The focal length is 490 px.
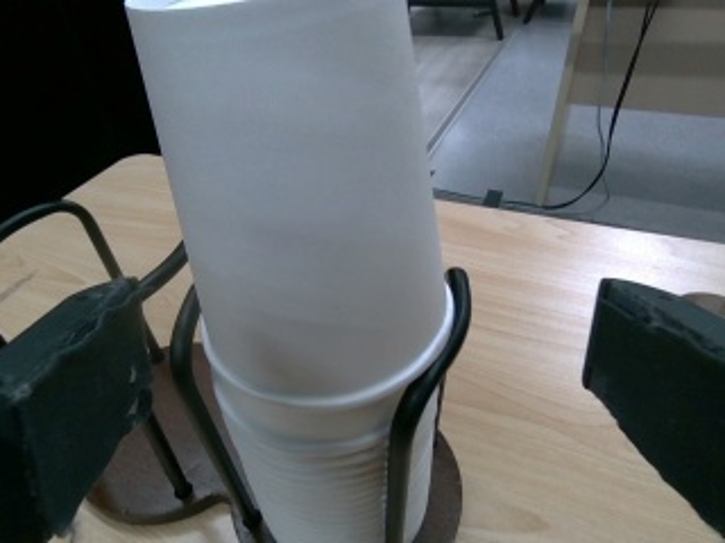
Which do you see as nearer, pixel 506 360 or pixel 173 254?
pixel 173 254

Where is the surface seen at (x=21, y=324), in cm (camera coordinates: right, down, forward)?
(-24.5, 3.8, 33.4)

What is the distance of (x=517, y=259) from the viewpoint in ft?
1.203

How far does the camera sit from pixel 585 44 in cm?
125.1

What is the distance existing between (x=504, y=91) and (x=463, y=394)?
2.293 m

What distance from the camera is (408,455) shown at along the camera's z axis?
13.8 centimetres

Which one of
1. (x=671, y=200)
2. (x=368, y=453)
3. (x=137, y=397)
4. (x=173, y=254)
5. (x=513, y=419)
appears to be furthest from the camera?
(x=671, y=200)

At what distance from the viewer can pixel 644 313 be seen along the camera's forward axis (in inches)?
3.15

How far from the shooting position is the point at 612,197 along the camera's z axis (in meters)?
1.610

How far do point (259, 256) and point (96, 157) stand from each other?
1226 millimetres

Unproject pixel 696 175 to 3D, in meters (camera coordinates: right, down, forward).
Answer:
(1.087, -0.315, 1.687)

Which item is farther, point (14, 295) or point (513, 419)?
point (14, 295)

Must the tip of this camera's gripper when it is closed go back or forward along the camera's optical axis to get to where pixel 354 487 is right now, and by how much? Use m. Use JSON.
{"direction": "forward", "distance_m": 0.038}

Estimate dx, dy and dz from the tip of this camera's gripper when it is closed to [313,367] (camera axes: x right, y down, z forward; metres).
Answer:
(-0.012, 0.017, 0.008)

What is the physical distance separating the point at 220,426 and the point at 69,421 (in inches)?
7.98

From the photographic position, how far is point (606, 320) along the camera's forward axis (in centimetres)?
8.7

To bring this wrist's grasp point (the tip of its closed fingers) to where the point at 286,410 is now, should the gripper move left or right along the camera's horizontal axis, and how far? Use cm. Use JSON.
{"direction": "left", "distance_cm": 2.0}

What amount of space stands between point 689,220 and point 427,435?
1.639 meters

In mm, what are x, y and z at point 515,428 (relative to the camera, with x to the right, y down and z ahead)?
(78, 82, 261)

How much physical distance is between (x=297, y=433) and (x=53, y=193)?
3.772 feet

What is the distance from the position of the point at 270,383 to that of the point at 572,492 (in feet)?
0.586

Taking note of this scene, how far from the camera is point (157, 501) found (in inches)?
8.82

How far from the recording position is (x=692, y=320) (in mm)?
75

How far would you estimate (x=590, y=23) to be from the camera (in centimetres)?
122.1

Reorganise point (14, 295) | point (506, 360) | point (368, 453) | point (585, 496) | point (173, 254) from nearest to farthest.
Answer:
1. point (368, 453)
2. point (173, 254)
3. point (585, 496)
4. point (506, 360)
5. point (14, 295)

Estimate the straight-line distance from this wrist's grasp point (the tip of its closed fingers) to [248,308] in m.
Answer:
0.027
